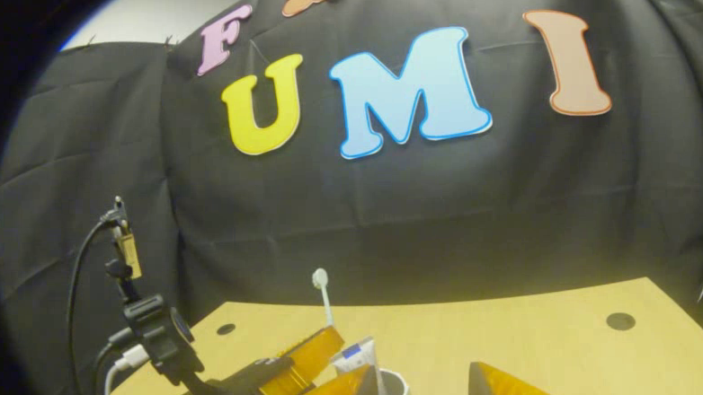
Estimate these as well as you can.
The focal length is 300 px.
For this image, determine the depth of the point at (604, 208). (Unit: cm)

41.2

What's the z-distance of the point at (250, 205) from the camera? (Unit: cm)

81.0

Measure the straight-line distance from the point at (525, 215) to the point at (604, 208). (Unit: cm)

17.8

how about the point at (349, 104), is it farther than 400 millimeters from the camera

yes

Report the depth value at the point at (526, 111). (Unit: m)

0.464

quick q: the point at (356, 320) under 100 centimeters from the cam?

yes

